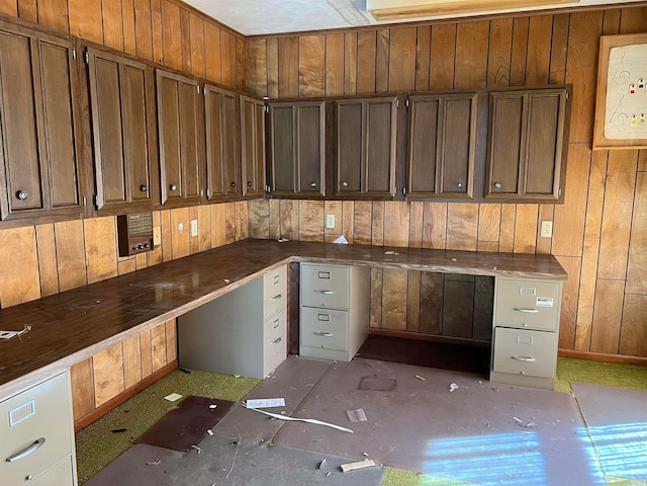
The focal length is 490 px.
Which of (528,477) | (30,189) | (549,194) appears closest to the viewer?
(30,189)

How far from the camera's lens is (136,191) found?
102 inches

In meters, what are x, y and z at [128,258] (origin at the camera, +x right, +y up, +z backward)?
(-1.20, -0.10, -3.02)

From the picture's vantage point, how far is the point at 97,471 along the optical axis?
2.41m

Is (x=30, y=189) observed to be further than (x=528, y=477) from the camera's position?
No

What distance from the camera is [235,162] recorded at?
3576 millimetres

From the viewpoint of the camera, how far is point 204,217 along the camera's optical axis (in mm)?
3797

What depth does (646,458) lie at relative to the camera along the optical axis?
8.31 ft

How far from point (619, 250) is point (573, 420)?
144 centimetres

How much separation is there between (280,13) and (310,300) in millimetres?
2129

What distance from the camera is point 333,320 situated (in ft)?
12.1

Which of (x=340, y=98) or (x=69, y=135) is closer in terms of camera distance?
(x=69, y=135)

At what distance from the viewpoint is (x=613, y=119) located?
346 centimetres

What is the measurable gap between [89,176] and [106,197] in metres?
0.13

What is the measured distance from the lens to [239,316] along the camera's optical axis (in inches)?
133

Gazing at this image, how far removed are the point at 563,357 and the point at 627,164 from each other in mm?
1536

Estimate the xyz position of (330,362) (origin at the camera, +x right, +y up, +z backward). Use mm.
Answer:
(50, -909, -3709)

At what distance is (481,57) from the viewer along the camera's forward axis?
12.1 ft

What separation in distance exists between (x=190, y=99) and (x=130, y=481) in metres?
2.13

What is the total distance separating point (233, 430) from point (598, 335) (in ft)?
9.33

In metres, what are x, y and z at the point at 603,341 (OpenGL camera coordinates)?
(2.16, -0.76, -3.77)

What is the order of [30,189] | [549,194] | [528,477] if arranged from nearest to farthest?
[30,189], [528,477], [549,194]

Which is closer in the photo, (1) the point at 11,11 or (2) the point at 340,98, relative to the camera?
(1) the point at 11,11
